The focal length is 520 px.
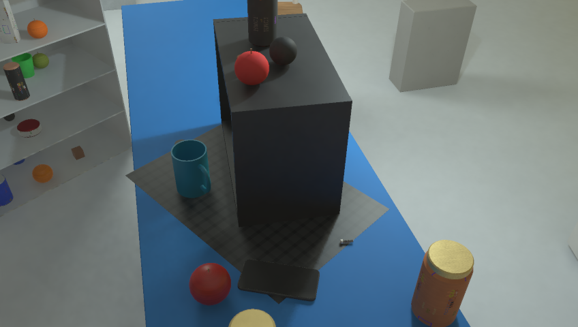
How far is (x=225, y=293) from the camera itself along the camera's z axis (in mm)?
932

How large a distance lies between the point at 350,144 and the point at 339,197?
0.864 feet

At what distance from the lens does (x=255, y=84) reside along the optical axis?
0.992m

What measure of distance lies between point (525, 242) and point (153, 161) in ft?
4.641

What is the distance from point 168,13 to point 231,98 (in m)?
1.132

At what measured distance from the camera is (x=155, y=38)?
1.777 m

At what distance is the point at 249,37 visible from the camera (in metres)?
1.108

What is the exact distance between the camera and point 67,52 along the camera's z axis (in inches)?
85.49

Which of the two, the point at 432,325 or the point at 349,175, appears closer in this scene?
the point at 432,325

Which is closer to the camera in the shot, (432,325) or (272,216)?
(432,325)

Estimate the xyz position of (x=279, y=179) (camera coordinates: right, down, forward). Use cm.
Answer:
(-1.9, 3.2, 104.3)

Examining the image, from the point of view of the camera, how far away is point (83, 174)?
218.3 cm

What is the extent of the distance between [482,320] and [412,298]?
2.831ft

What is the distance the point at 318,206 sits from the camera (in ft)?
3.661

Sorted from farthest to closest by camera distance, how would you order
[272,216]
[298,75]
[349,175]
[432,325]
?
[349,175] → [272,216] → [298,75] → [432,325]

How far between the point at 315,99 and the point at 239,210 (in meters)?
0.290

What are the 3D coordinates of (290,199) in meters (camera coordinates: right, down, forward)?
(0.004, 0.075, 1.085)

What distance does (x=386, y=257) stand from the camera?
1051mm

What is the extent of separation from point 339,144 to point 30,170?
166.9cm

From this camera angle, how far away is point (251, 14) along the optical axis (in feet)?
3.505

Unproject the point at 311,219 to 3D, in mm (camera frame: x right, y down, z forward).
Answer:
(50, 121, 1130)

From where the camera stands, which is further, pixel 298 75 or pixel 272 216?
pixel 272 216

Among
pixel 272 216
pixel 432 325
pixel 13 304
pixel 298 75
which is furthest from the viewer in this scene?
pixel 13 304
